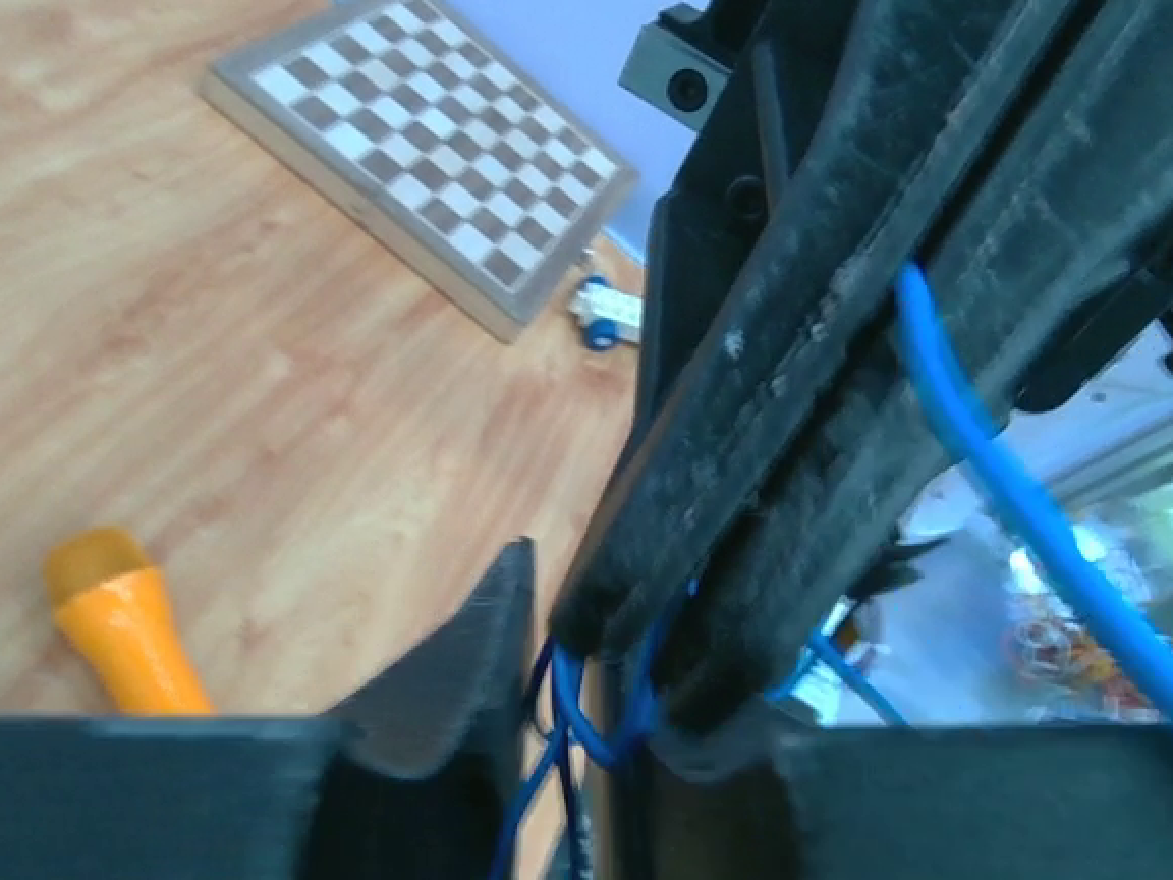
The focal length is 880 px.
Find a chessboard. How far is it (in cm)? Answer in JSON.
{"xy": [387, 102], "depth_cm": 69.7}
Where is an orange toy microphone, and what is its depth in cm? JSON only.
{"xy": [110, 601], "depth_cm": 38.4}
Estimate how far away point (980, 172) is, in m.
0.061
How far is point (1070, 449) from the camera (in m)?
0.847
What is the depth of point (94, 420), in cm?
46.8
